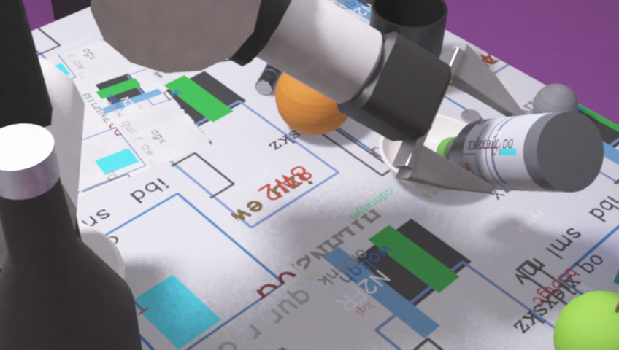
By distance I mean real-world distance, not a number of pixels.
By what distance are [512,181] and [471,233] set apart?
0.162 meters

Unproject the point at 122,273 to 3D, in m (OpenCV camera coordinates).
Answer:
(-0.142, 0.075, 0.685)

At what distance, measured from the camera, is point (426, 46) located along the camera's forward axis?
85.9 centimetres

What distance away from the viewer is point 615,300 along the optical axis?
2.090ft

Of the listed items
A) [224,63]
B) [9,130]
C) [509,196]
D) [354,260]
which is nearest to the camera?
[9,130]

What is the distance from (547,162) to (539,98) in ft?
0.977

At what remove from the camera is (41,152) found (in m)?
0.381

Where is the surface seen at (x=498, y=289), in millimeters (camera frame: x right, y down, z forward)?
(152, 93, 725)

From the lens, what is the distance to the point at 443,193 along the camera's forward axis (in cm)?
80.6

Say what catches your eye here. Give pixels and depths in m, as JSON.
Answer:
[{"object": "bottle", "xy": [530, 152], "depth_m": 0.581}]

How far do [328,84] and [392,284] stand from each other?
209mm

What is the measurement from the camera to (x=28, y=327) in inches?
16.72

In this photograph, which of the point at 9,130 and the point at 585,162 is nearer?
the point at 9,130

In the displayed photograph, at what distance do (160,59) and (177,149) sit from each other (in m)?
0.295

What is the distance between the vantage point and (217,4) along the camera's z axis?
1.734 feet

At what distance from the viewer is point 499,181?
0.630 m

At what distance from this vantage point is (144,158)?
82.8 cm

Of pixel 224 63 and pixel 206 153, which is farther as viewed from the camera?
pixel 224 63
